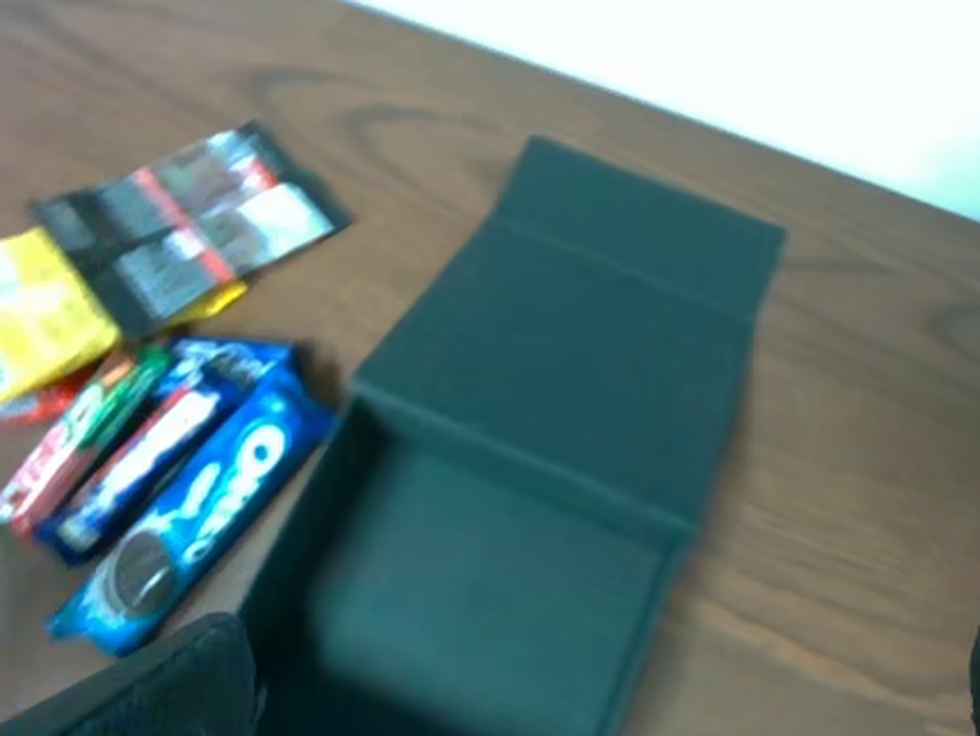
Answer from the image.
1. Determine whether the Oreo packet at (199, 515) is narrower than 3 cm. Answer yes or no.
No
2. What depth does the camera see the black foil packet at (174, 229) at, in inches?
19.0 in
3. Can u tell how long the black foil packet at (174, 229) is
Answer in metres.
0.155 m
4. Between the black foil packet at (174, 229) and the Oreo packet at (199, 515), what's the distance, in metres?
0.198 m
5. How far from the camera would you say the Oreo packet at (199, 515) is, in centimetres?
41.1 cm
